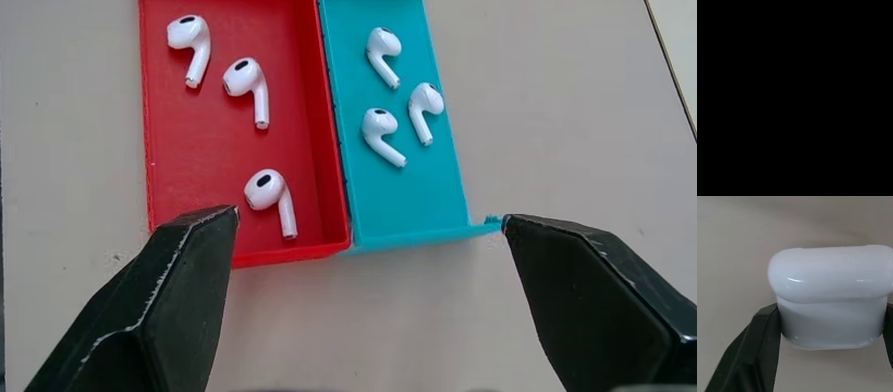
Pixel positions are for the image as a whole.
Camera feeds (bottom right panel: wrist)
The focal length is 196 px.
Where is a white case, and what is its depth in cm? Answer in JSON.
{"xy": [834, 293], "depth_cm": 7.2}
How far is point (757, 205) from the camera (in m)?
0.086
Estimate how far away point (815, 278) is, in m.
0.071
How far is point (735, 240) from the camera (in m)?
0.091
